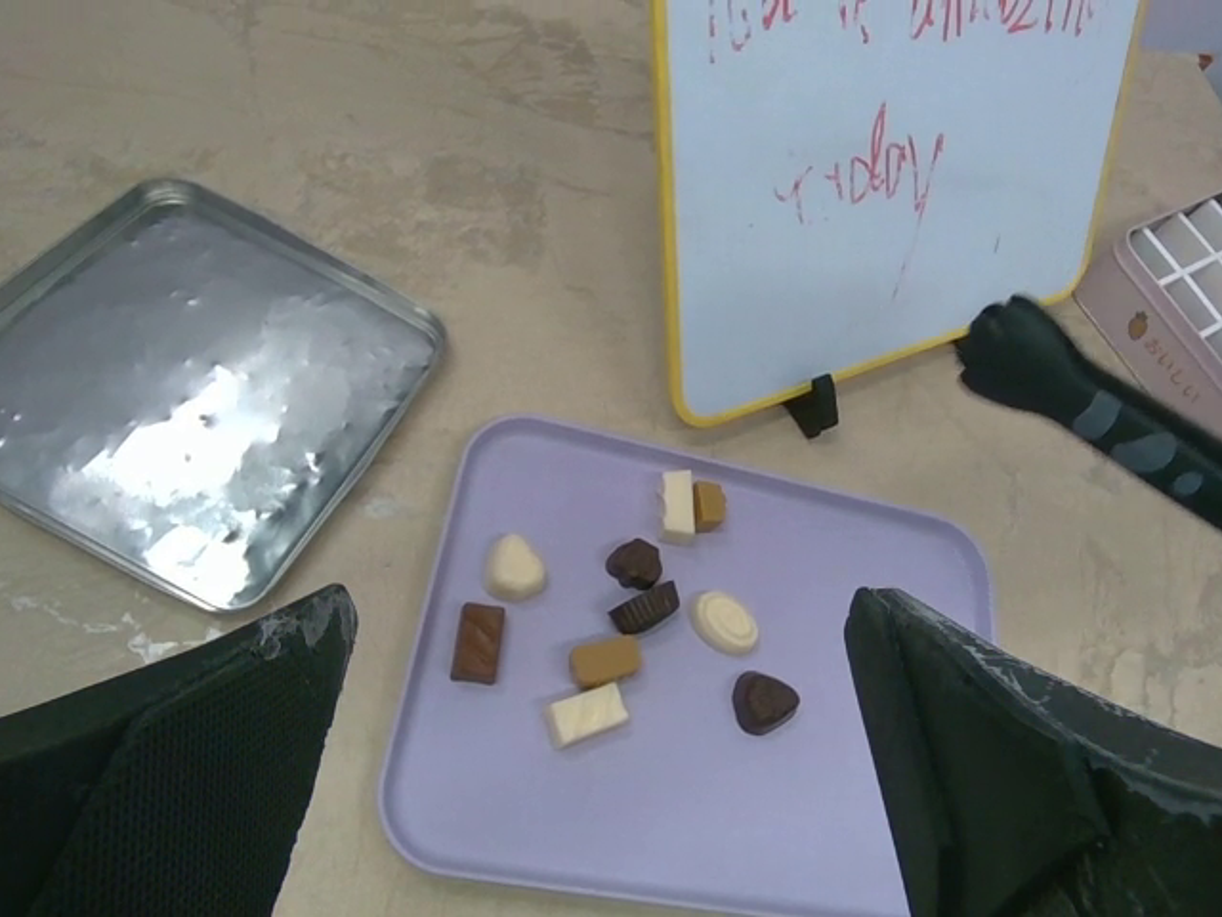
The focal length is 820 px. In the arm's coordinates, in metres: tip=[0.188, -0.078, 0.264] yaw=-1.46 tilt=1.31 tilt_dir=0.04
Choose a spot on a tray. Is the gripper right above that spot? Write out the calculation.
Tray: pixel (168, 390)
Where the gripper would land: (494, 772)
Error right in the image ~ -0.171 m
Error up in the image ~ 0.168 m
Image right, in the arm's axes = (cos(yaw), sin(yaw)) = (cos(-1.46), sin(-1.46)) = (0.111, -0.994)
Image up, in the arm's axes = (-sin(yaw), cos(yaw)) = (0.994, 0.111)
Move = error right * image right + error up * image up = -0.171 * (0.111, -0.994) + 0.168 * (0.994, 0.111) = (0.148, 0.189) m
New position = tip + move = (0.188, -0.078) + (0.148, 0.189) = (0.336, 0.111) m
Distance to move = sqrt(0.148**2 + 0.189**2) = 0.240 m
Lined up (within 0.02 m)? 0.240 >= 0.02, so no
